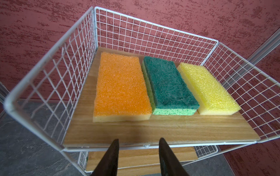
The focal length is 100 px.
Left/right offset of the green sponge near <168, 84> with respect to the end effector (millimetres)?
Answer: I'd say 50 millimetres right.
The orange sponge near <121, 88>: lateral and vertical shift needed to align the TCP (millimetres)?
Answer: The offset is 22 millimetres left and 26 millimetres up.
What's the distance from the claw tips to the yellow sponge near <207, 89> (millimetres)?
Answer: Around 158 millimetres, I'd say.
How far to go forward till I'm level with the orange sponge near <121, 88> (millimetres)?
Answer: The orange sponge near <121, 88>: 58 millimetres.
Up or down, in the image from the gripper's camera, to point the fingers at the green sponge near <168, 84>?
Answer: Go up to aim at the green sponge near <168, 84>.
